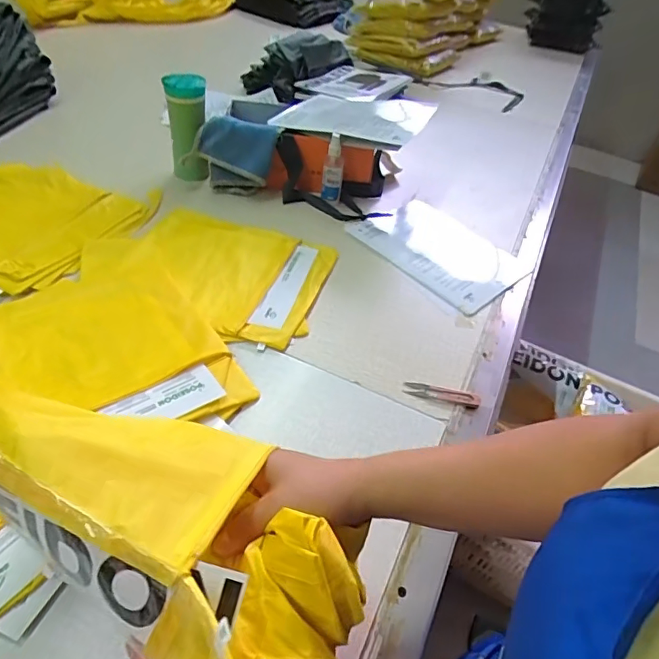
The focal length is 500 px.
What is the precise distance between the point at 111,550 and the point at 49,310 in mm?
525

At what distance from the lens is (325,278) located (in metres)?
0.827

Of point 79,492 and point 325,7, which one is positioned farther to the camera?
point 325,7

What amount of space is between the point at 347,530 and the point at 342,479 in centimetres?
4.7

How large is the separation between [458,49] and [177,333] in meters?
2.061

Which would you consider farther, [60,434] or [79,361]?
[79,361]

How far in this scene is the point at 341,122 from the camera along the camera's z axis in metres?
0.985

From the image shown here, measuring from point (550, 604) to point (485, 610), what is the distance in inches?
14.37

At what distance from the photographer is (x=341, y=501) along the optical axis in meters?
0.353

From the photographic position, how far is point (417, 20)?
5.371 ft

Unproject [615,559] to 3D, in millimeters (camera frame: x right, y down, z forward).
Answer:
(123, 99, 218)

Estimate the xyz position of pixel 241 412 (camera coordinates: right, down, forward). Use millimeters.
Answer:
(-109, 102, 623)

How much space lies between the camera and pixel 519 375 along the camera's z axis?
1286 mm

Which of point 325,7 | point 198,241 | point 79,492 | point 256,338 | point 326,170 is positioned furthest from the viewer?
point 325,7

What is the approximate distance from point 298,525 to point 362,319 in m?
0.500

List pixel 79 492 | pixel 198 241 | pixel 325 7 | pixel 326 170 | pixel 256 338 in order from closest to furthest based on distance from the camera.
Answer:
pixel 79 492 < pixel 256 338 < pixel 198 241 < pixel 326 170 < pixel 325 7

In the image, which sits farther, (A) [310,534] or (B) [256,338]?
(B) [256,338]

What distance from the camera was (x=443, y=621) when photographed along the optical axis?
543mm

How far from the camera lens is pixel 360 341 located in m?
0.738

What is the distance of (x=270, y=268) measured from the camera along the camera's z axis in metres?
0.832

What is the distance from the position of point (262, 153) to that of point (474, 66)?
1.607 meters

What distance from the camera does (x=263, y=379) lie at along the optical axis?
66.5cm

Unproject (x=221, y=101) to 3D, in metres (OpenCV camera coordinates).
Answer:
(-0.260, -0.551, 1.207)
